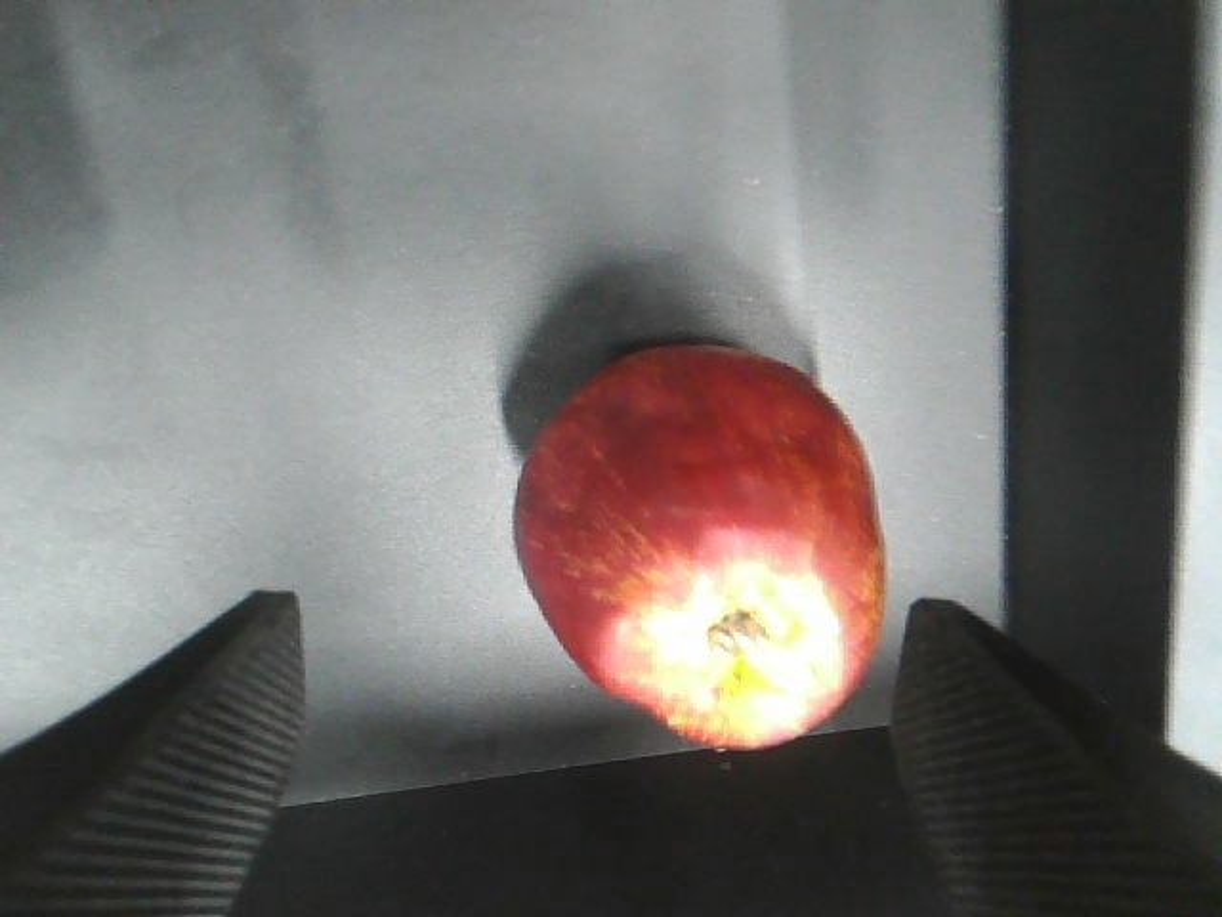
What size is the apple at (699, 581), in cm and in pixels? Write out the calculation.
Actual span ≈ 7.4 cm
Endpoints: (699, 346), (699, 742)
Span in pixels = 742 - 346 = 396 px
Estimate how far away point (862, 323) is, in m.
0.223
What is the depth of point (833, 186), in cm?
21.3
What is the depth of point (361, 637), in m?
0.249
